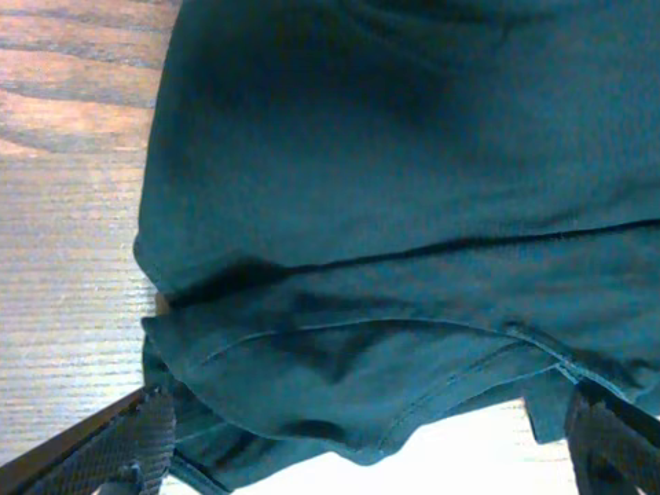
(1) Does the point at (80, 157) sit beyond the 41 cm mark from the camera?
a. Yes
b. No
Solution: b.
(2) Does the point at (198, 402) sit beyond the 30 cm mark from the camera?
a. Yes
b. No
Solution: b.
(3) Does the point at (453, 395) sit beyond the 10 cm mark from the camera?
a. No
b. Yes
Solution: b.
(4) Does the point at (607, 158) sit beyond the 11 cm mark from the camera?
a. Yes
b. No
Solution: a.
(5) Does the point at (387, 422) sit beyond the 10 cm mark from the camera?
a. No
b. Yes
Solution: b.
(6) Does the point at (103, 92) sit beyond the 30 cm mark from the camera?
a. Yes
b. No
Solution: b.
